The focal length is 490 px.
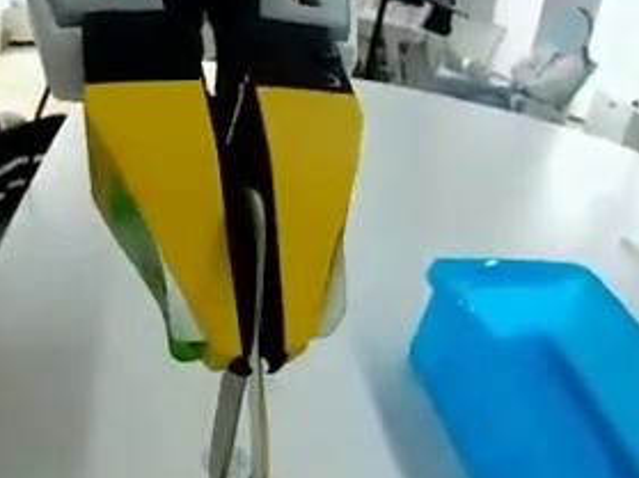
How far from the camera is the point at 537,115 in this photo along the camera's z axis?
84.89 inches

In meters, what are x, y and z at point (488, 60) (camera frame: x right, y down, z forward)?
(1.270, -1.302, 3.240)

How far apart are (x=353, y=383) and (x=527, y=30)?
165.25 inches

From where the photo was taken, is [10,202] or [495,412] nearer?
[495,412]

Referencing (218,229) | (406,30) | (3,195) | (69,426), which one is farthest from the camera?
(406,30)

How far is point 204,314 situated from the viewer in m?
0.07

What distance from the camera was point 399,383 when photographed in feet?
0.73

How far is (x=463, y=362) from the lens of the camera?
19.5cm

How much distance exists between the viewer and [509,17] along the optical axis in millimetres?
3720

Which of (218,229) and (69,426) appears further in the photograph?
(69,426)

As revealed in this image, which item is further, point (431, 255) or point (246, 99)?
point (431, 255)

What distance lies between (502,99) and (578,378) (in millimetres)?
2234

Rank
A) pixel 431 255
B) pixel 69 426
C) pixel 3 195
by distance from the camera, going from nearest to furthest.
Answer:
1. pixel 69 426
2. pixel 431 255
3. pixel 3 195

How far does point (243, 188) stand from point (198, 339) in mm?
29

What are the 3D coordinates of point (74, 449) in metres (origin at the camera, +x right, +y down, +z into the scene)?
(-0.089, 0.078, 0.151)

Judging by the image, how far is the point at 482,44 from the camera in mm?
3256

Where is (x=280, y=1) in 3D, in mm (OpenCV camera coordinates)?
(-7, -53, 99)

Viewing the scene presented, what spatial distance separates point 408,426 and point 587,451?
0.335 feet

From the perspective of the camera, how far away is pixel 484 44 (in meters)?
3.25

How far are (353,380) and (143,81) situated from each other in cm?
17.5

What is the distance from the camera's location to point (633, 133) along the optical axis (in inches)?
101.45

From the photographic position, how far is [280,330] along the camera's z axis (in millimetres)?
72

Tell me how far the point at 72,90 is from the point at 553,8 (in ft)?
14.47
